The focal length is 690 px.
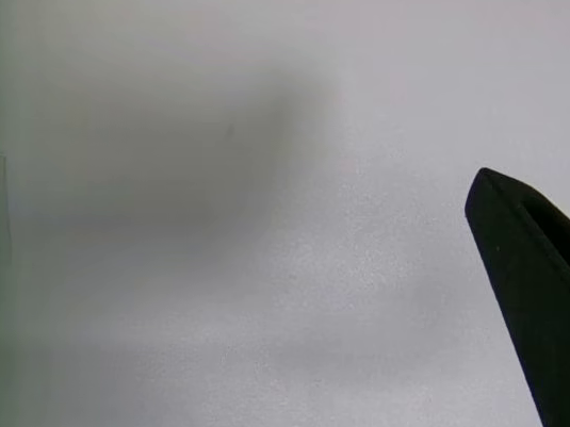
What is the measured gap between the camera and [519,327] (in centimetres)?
10.8

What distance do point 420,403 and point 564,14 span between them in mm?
117

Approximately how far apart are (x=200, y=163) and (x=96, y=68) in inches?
1.54

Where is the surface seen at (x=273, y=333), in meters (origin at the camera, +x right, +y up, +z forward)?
(-0.004, -0.035, 0.201)

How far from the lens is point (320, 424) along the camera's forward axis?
20.6cm

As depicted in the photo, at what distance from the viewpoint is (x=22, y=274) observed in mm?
184

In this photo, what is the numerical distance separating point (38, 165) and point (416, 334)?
0.118m

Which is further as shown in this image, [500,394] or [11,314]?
[500,394]

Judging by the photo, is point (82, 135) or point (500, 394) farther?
point (500, 394)

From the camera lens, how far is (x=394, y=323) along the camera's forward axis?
20.9 centimetres

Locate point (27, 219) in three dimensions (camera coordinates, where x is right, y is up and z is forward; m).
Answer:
(-0.072, -0.002, 0.184)

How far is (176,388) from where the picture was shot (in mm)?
196

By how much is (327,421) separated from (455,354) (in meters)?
0.042

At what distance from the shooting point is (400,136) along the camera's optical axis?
0.205m

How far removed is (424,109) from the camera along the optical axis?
0.677 ft

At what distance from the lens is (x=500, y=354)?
216mm

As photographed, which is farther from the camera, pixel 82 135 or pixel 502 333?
pixel 502 333

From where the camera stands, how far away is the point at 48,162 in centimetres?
18.4

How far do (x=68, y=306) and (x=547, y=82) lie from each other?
0.489 feet

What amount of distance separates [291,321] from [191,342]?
29mm

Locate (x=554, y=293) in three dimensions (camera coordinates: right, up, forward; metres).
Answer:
(0.034, -0.010, 0.099)
